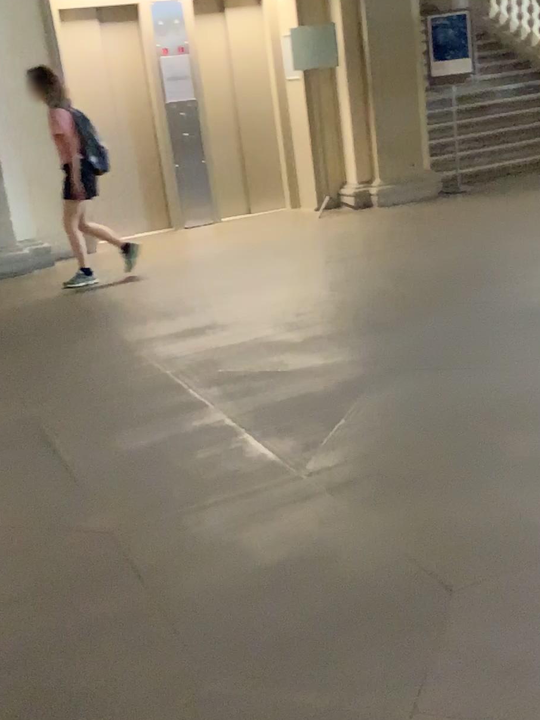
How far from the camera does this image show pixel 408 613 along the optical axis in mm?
2601

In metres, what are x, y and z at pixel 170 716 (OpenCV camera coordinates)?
(-0.23, 0.85, 2.32)

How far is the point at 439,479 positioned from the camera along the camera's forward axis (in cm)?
336

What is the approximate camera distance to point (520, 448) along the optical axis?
3.52 metres

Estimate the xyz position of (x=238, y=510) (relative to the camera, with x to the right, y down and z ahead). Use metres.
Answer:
(-0.11, 0.53, 3.34)

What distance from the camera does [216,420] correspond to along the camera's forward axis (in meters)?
4.19

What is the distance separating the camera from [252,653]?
8.26 ft

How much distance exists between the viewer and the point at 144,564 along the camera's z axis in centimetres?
306

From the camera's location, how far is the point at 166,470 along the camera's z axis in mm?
3755

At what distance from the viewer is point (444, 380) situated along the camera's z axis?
428 centimetres

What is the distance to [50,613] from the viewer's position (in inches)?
112
